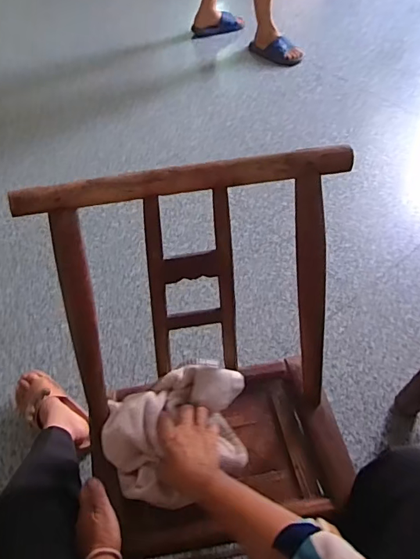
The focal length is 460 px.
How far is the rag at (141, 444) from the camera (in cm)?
67.0
